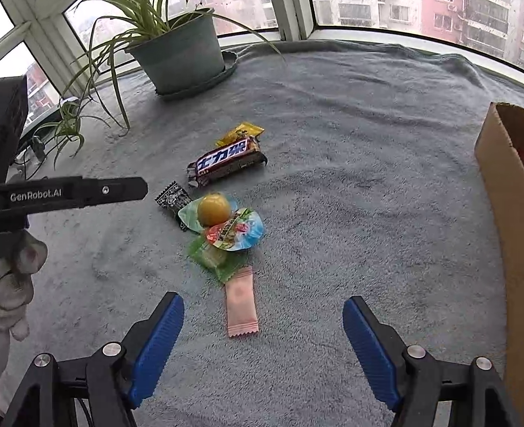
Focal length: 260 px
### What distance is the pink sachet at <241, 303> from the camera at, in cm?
The picture puts the pink sachet at <241, 303> at a depth of 17.2 centimetres.

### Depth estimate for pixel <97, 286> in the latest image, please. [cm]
In camera coordinates, pixel <97, 286> in the latest image has a depth of 21.4 centimetres.

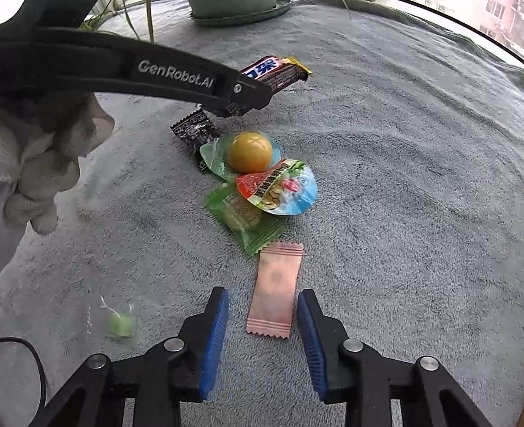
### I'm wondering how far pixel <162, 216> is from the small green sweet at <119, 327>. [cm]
Between the small green sweet at <119, 327> and pixel <162, 216>, the distance is 7.4 centimetres.

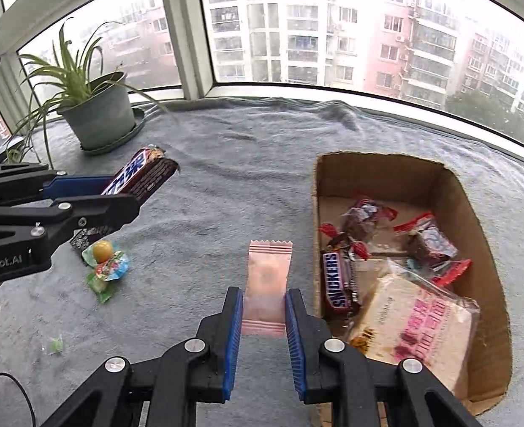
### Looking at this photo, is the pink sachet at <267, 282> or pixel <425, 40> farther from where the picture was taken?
From the camera's viewpoint, the farther of the pink sachet at <267, 282> and pixel <425, 40> is pixel <425, 40>.

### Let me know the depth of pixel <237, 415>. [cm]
Pixel <237, 415> sits 16.6 centimetres from the camera.

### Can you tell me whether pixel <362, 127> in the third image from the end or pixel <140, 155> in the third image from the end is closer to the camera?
Between pixel <140, 155> in the third image from the end and pixel <362, 127> in the third image from the end, the nearer to the camera turns out to be pixel <362, 127> in the third image from the end.

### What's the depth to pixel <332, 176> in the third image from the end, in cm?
The distance from the camera to pixel <332, 176> in the third image from the end is 21.5 centimetres.

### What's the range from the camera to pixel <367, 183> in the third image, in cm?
Pixel <367, 183> in the third image has a depth from the camera of 28.4 centimetres.

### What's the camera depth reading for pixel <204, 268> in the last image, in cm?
Measured from the camera, pixel <204, 268> in the last image is 25.9 centimetres away.

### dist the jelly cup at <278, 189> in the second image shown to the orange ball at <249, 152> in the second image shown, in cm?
distance from the jelly cup at <278, 189> in the second image shown to the orange ball at <249, 152> in the second image shown is roughly 3.6 centimetres

